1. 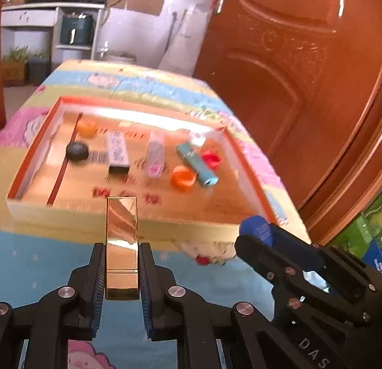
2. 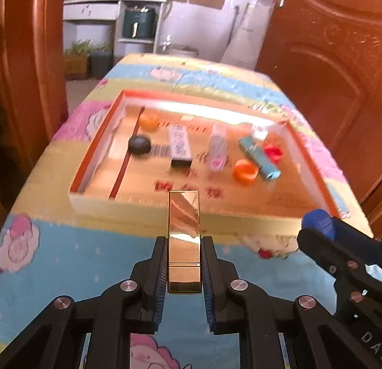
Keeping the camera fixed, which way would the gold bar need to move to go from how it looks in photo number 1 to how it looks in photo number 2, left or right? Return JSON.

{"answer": "right"}

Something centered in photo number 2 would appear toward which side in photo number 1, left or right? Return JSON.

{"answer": "left"}

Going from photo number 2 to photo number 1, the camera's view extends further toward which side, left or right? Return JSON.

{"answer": "right"}

